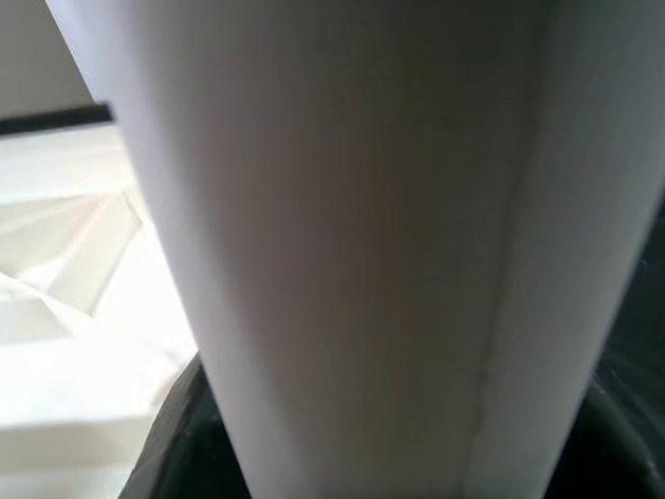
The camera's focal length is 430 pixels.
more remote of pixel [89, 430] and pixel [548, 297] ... pixel [89, 430]
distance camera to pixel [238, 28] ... 3.8 cm
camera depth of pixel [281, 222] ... 4.5 cm
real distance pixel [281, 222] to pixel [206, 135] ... 1.2 cm
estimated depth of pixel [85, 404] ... 20.8 cm
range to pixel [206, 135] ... 4.4 cm
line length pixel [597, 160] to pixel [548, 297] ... 1.6 cm
